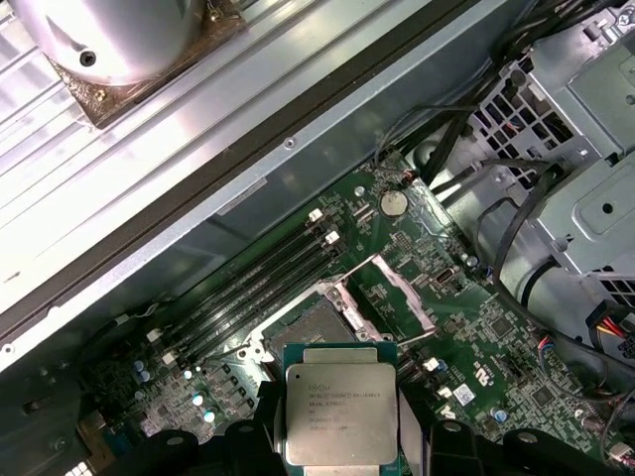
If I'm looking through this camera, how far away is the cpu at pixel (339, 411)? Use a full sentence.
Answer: The distance from the camera to the cpu at pixel (339, 411) is 14.8 centimetres.
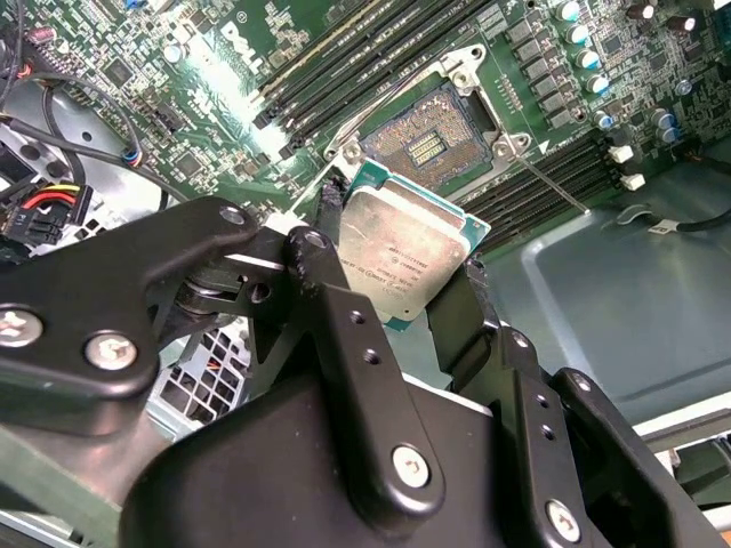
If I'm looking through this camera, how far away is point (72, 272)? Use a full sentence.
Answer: The distance from the camera to point (72, 272) is 7.1 centimetres.
